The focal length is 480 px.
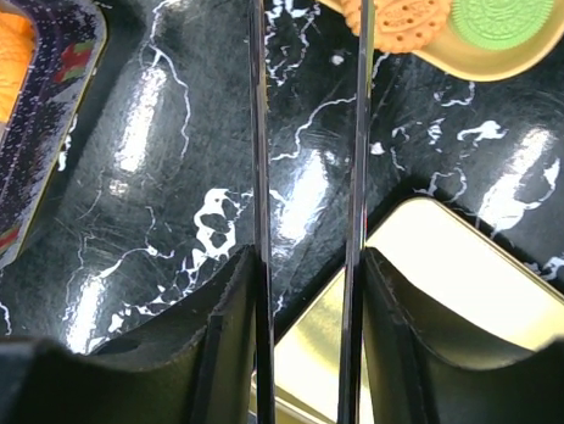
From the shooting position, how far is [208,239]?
0.274m

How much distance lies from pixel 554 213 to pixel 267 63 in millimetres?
169

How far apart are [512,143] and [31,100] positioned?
22.1 cm

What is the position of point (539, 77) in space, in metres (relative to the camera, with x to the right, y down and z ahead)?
(0.122, -0.064, 0.216)

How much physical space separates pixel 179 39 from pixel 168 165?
0.214ft

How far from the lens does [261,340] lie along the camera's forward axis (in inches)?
5.41

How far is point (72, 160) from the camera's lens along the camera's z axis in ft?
0.866

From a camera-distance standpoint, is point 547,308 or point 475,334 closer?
point 475,334

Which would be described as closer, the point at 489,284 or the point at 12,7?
the point at 12,7

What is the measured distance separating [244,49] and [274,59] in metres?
0.015

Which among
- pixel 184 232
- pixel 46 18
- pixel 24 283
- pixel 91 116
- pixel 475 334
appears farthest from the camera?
pixel 24 283

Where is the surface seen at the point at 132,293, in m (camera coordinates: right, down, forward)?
(-0.090, 0.049, 0.296)

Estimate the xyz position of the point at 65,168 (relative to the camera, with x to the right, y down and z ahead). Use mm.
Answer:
(-118, -24, 267)

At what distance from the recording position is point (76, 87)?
0.768 feet

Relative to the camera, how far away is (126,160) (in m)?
0.260

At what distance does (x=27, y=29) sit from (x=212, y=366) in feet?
0.651

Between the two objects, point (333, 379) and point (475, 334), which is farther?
point (333, 379)

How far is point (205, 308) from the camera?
3.78 inches

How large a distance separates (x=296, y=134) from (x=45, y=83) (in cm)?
11.4

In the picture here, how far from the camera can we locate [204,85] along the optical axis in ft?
0.782

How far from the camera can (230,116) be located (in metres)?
0.243

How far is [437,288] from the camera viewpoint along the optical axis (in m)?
0.268

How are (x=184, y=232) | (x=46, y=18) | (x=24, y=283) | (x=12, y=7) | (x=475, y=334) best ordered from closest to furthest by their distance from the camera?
(x=475, y=334), (x=46, y=18), (x=12, y=7), (x=184, y=232), (x=24, y=283)
